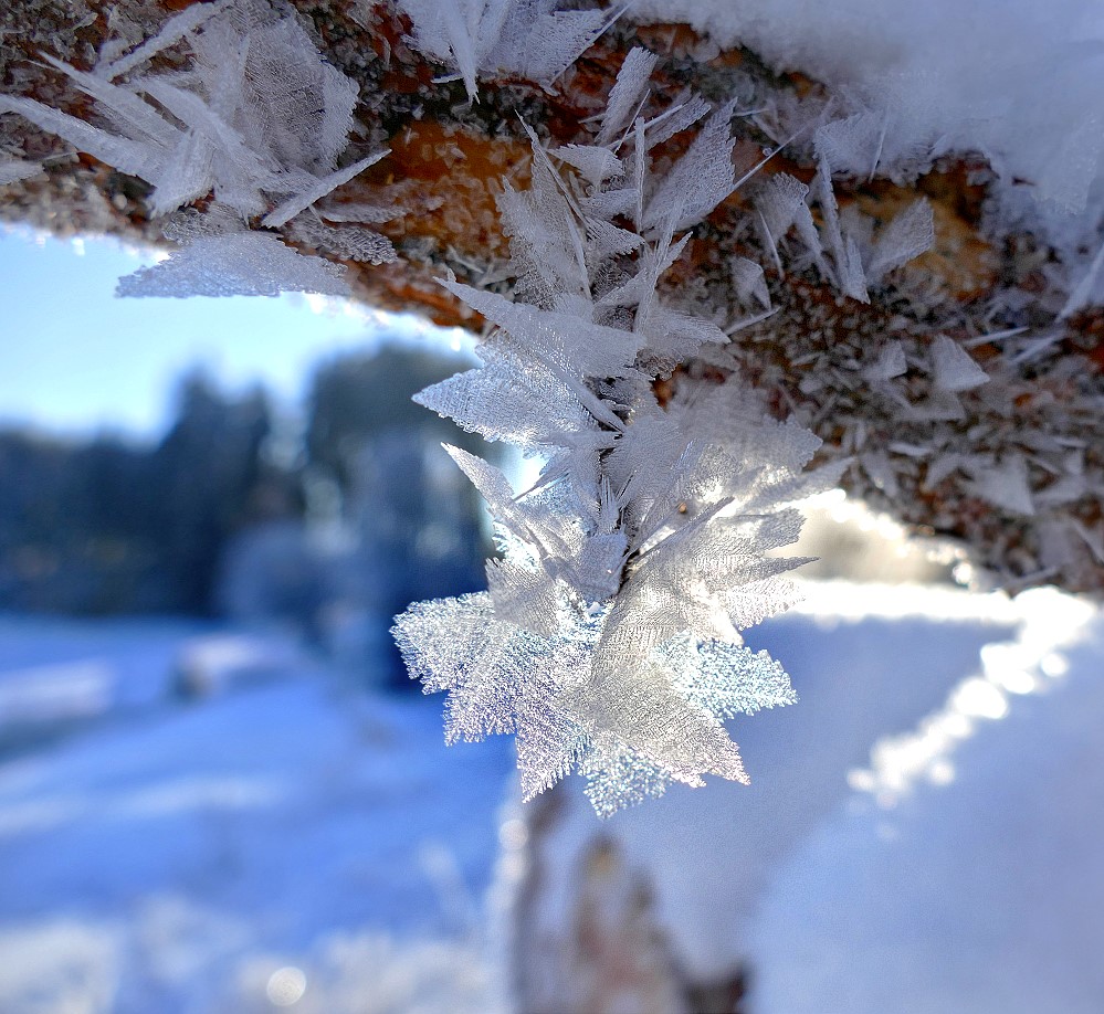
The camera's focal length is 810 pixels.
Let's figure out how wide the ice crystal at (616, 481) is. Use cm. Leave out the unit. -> 3.2
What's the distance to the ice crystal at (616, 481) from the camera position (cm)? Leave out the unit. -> 6.9
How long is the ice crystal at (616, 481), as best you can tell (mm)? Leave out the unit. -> 65
